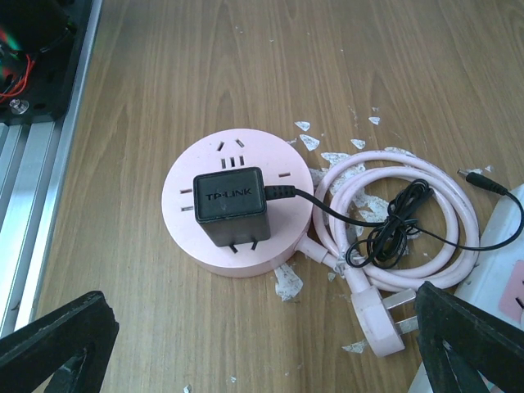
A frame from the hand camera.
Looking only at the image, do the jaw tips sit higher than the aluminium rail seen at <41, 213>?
No
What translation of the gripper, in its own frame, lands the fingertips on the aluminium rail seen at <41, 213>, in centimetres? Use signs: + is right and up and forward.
[-17.3, -4.8, 14.5]
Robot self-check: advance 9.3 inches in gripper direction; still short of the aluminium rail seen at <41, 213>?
No
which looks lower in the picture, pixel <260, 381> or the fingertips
Pixel <260, 381>
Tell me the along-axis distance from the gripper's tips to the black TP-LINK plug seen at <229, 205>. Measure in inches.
2.6
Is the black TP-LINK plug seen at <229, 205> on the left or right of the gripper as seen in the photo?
left
